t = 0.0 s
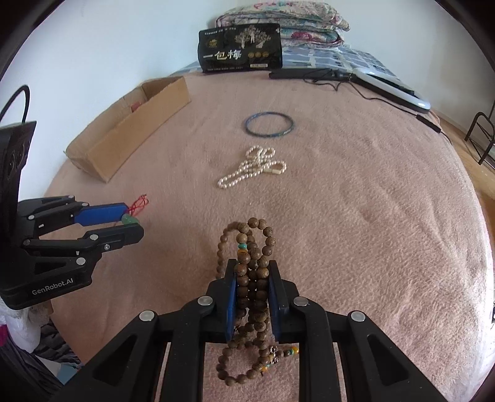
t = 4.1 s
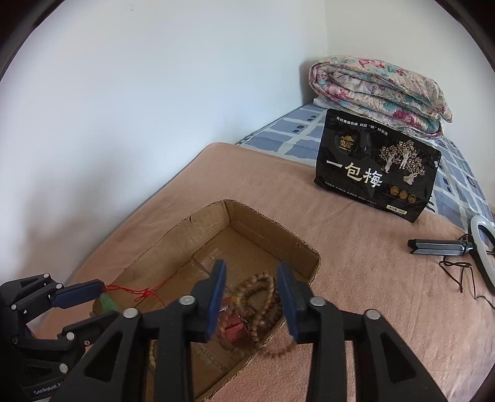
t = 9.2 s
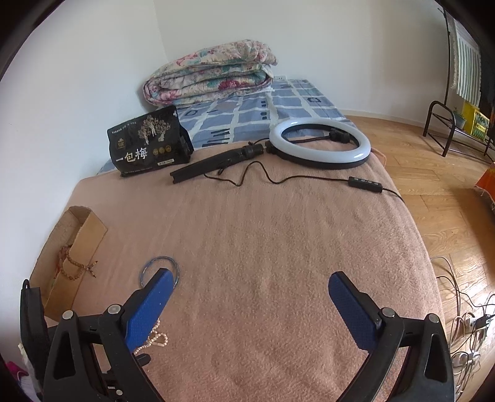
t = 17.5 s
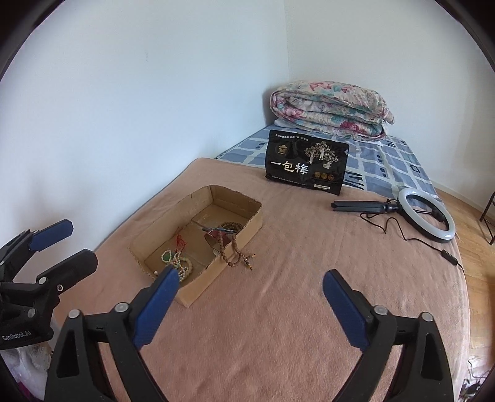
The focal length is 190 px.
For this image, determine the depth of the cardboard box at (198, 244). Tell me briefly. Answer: Estimated at 40.0 centimetres.
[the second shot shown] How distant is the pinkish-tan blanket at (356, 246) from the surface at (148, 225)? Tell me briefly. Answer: ~37.5 centimetres
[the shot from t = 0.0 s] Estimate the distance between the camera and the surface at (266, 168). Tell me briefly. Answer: Depth: 20.2 centimetres.
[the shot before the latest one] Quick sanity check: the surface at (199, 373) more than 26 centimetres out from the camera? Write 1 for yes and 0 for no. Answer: 0
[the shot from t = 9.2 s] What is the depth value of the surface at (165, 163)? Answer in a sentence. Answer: The surface at (165, 163) sits about 43.8 centimetres away.
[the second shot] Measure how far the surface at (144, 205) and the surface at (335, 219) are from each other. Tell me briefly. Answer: Estimated: 38.6 centimetres.
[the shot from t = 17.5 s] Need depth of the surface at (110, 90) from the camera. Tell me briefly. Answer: About 31.3 centimetres from the camera.
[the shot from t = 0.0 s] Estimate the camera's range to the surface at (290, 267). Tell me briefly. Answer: Roughly 14.6 centimetres from the viewpoint.
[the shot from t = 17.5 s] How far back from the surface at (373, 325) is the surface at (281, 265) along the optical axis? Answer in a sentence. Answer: The surface at (281, 265) is 29.5 centimetres farther back.
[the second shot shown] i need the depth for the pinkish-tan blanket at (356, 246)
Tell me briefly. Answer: Looks like 26.2 centimetres.
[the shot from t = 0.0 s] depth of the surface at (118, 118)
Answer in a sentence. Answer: Its depth is about 33.2 centimetres.
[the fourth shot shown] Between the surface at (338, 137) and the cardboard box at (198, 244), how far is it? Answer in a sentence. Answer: It's about 97.7 centimetres.
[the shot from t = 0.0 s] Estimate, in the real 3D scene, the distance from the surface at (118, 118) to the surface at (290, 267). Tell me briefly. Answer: Approximately 48.0 centimetres.
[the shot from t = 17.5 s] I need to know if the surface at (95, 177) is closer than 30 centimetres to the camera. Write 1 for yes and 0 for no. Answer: 0
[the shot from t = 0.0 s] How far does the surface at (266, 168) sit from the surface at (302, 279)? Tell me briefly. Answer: 12.1 centimetres
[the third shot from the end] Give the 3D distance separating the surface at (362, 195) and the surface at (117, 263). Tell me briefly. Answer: 46.6 centimetres
